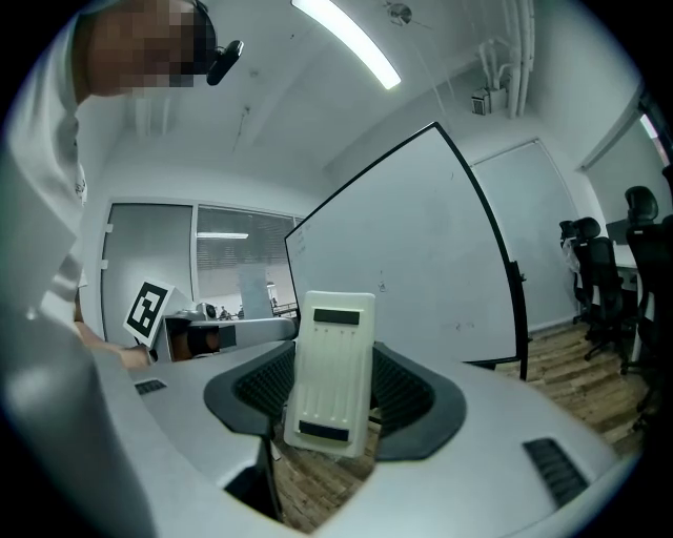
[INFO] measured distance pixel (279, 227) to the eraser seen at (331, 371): 2.18 meters
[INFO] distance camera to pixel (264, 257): 1.80 meters
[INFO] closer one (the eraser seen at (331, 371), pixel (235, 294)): the eraser seen at (331, 371)
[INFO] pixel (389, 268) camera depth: 0.64 meters
